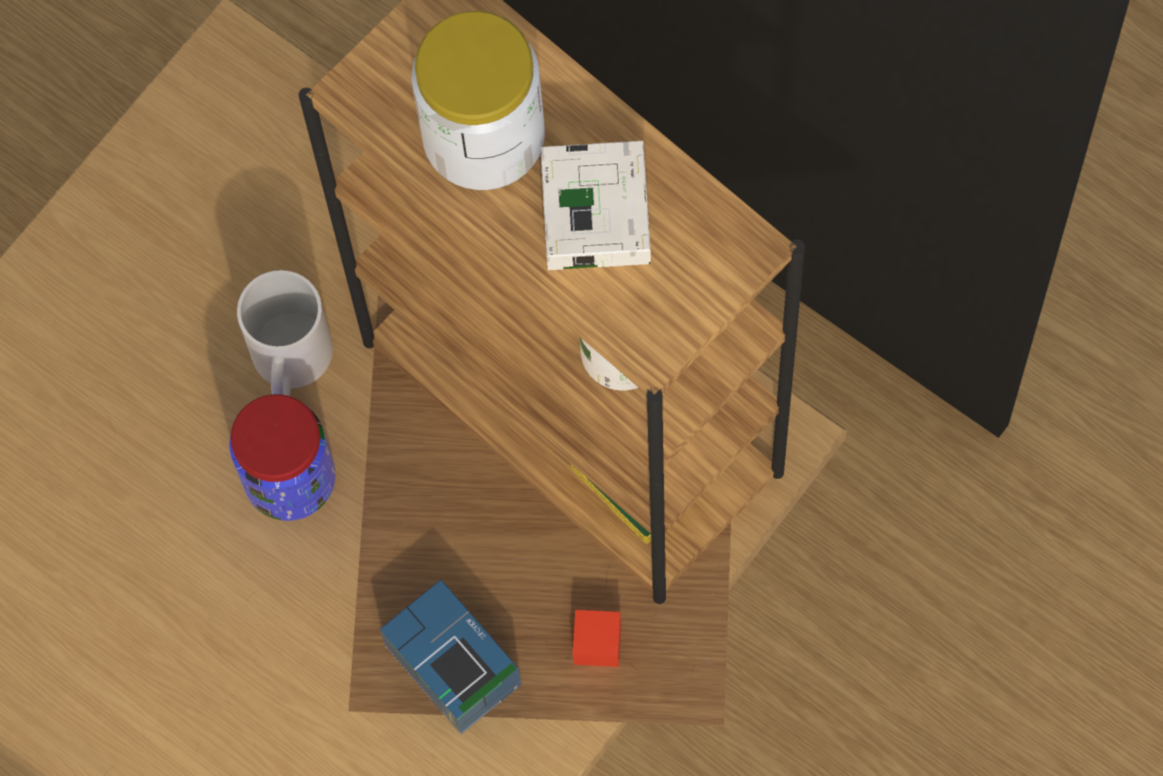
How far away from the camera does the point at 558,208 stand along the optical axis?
2454mm

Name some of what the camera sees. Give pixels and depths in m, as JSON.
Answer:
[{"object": "jar", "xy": [479, 100], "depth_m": 2.373}, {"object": "box", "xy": [595, 205], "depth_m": 2.454}]

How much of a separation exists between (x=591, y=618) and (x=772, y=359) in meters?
1.058

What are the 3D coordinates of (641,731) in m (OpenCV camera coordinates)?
(0.065, 0.378, 3.776)

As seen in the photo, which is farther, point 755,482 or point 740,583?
point 740,583

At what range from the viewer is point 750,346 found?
2.630 m

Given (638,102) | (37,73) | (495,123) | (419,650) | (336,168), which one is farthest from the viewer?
(37,73)

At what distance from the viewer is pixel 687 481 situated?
2779mm

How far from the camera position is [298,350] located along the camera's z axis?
2.933 meters

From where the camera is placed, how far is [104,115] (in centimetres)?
403.5

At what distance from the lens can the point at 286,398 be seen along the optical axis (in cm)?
288.6

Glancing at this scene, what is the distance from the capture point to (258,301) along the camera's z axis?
298.0 centimetres

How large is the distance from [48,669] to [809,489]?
117.2 centimetres

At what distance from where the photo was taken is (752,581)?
12.559 ft

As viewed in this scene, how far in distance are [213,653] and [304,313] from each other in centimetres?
31.5

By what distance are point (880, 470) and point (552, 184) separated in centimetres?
147.0

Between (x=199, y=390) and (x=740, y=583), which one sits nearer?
(x=199, y=390)

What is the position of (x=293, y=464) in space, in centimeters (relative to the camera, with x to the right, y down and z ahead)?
(-24.1, 6.4, 286.7)
